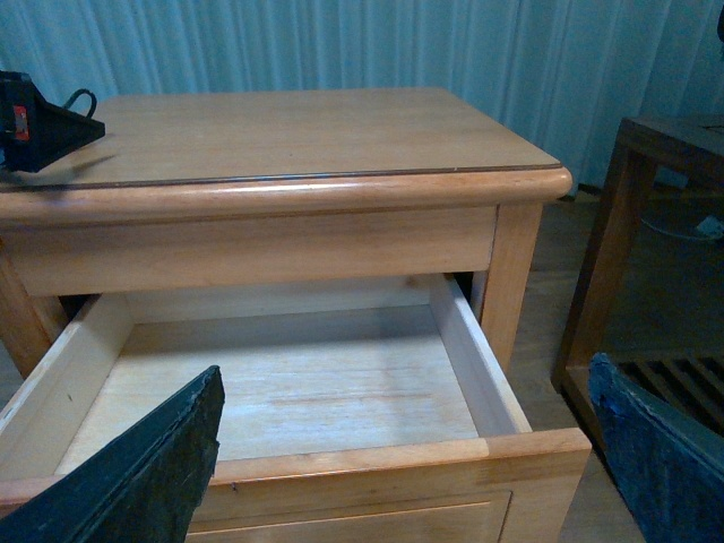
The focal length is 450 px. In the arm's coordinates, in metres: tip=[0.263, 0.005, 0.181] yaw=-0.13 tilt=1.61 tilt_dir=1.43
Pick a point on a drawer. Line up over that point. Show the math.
Drawer: at (339, 457)
Spot straight below the gripper: below the image
Gap right in the image ≈ -0.023 m
Gap up in the image ≈ 0.087 m
Image right, in the arm's axes = (cos(yaw), sin(yaw)) = (cos(-0.13), sin(-0.13)) = (0.992, -0.130)
Image up, in the arm's axes = (-sin(yaw), cos(yaw)) = (0.130, 0.992)
Move = gap right × image right + gap up × image up = -0.023 × (0.992, -0.130) + 0.087 × (0.130, 0.992) = (-0.012, 0.089) m
Goal = tip + move = (0.263, 0.005) + (-0.012, 0.089) = (0.251, 0.094) m
Distance to move = √((-0.012)² + 0.089²) = 0.090 m
Lined up before the move (within 0.02 m)? 0.090 ≥ 0.02, so no
